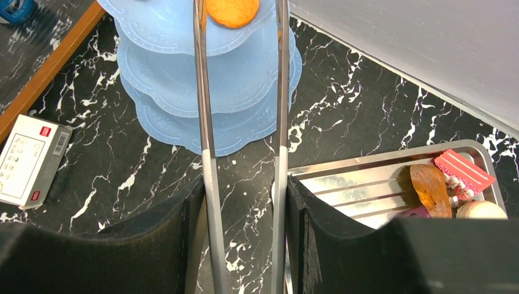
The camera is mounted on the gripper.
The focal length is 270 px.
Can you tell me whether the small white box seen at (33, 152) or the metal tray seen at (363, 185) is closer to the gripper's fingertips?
metal tray

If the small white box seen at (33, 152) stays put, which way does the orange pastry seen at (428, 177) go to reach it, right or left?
left

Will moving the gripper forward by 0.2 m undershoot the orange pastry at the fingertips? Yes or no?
No.

